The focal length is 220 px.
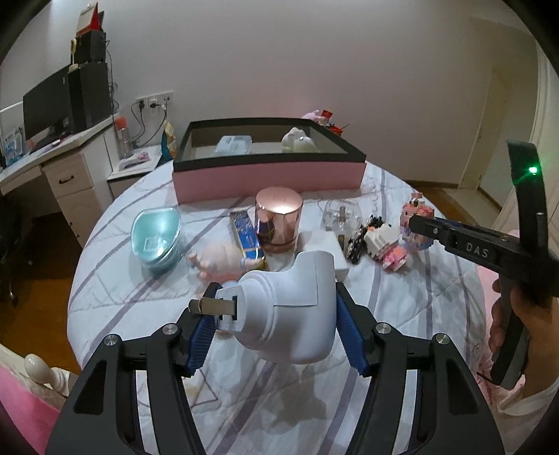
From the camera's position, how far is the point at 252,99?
3.846ft

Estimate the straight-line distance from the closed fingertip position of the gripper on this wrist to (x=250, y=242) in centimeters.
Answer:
8.1

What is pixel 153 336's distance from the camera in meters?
0.065

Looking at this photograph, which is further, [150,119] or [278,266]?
[150,119]

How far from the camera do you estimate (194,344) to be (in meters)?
0.068

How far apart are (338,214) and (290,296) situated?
0.187m

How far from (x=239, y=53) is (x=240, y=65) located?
85 mm

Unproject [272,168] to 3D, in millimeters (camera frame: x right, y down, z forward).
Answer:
(-2, -80, 272)

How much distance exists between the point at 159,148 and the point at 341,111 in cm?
127.9

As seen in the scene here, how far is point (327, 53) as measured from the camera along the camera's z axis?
40.67 inches

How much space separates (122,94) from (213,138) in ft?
3.698

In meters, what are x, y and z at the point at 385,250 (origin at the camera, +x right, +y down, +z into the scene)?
(0.116, 0.020, 0.204)

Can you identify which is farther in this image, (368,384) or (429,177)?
(429,177)

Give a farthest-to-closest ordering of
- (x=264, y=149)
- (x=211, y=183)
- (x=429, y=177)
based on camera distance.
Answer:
(x=429, y=177) → (x=264, y=149) → (x=211, y=183)

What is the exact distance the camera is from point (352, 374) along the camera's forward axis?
0.402ft

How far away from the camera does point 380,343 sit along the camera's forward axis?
0.064 m

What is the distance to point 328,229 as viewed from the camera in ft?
0.791

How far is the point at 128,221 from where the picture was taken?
227 mm

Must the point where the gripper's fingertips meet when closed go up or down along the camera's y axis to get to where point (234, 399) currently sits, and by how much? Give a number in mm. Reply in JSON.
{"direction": "down", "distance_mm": 75}

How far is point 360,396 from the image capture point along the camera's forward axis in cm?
10.8

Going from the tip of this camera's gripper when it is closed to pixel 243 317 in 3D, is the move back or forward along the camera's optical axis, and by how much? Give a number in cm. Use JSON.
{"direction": "back", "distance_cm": 4.5}

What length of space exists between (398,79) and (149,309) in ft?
6.604

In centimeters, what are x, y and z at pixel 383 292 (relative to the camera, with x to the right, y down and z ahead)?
(10.4, 5.9, 18.1)

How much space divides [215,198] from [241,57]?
3.964 ft

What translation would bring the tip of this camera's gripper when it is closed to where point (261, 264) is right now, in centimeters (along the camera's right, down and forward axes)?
(-1.1, -0.5, 6.0)

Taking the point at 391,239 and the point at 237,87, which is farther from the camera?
the point at 237,87

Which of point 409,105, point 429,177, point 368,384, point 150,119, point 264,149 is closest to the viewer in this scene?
point 368,384
